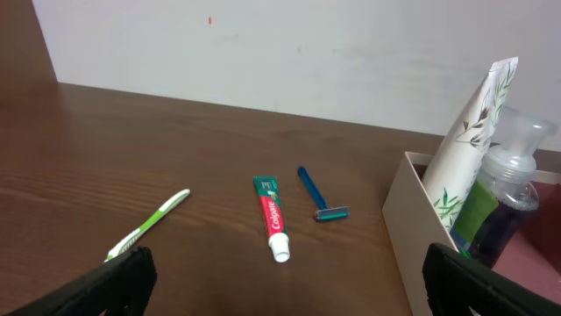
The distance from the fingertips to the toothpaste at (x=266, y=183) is 29 cm.
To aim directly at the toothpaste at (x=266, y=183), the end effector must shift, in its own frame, down.
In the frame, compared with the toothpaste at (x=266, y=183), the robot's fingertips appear lower.
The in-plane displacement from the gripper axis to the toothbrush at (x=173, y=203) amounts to 13 cm to the left and 13 cm down.
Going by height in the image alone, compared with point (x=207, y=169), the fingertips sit lower.
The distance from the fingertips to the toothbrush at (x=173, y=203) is 28 cm.
